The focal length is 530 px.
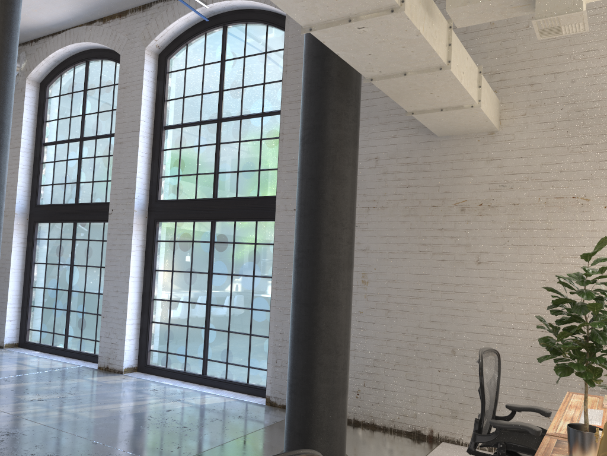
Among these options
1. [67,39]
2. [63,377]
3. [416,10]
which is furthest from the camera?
[67,39]

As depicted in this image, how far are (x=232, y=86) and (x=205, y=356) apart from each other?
3.70 metres

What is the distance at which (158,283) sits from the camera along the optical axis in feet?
25.2

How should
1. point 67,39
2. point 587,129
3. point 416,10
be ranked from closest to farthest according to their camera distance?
1. point 416,10
2. point 587,129
3. point 67,39

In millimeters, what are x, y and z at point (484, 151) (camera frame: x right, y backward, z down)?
(1754, -5090, -816)

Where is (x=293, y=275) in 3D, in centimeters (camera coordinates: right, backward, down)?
(-8, -450, 34)

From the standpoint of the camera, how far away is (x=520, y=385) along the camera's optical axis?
4.76m

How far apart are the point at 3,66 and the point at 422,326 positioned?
4.32 metres

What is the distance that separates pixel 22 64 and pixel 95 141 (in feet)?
7.46

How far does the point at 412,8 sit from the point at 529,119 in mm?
2464

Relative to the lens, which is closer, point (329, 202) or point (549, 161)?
point (329, 202)

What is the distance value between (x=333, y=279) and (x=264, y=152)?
3.02 m

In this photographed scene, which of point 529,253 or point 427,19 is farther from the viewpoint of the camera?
point 529,253

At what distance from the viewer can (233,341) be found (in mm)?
6880

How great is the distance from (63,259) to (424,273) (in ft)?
20.9

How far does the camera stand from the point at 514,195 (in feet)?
16.1

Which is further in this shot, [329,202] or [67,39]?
[67,39]

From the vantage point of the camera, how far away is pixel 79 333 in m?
8.50

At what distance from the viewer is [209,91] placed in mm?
7455

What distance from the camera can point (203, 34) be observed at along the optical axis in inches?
299

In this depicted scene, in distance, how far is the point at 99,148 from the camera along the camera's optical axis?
8.62 metres

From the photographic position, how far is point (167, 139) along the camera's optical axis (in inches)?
308

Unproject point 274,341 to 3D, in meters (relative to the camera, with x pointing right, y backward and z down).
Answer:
(-0.34, -6.17, 1.23)
